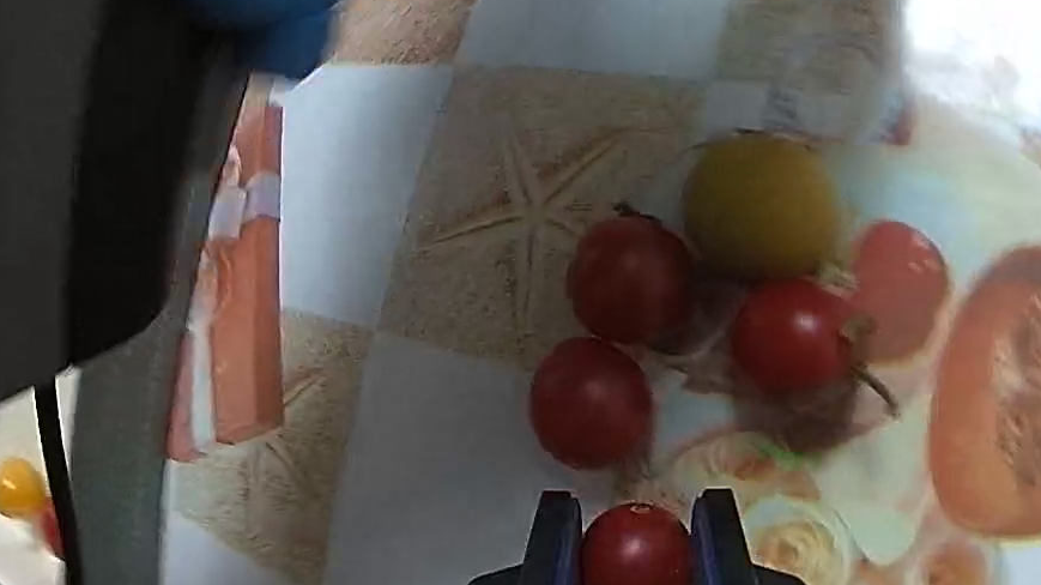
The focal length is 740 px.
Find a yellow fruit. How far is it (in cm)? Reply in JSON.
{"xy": [758, 197], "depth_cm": 11.7}
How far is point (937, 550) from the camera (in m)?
0.119
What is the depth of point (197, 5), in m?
0.061
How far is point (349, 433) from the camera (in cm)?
16.1
